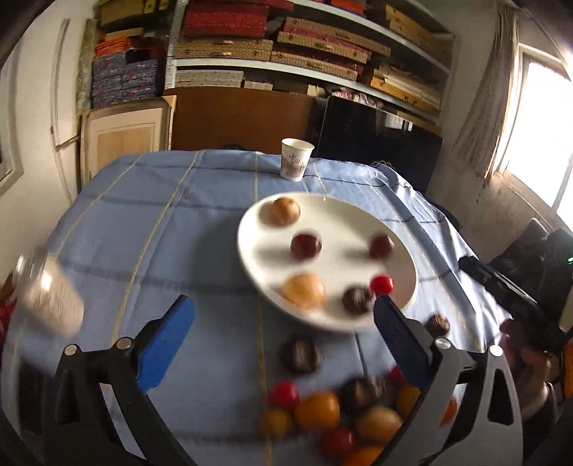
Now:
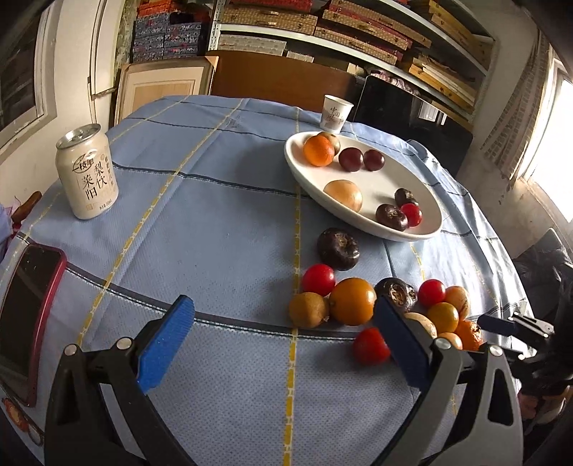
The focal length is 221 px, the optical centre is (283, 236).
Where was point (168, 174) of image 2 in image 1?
[126, 280]
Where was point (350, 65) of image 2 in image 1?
[310, 87]
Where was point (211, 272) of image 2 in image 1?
[185, 397]
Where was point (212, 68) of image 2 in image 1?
[171, 108]
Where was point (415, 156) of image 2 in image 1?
[385, 186]
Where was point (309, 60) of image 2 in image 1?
[268, 88]
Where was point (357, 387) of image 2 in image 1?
out of view
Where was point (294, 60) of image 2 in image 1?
[252, 90]
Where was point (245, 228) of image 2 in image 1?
[207, 345]
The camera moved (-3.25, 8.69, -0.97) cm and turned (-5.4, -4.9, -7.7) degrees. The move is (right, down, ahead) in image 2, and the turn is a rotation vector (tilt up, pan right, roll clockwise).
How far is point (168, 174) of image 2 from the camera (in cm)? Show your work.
In image 1: (126, 280)
Lens distortion: too large to triangulate
Depth by eye ≈ 24.6 cm
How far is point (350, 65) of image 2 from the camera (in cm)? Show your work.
In image 1: (310, 87)
Lens distortion: too large to triangulate
Depth by eye ≈ 101.0 cm
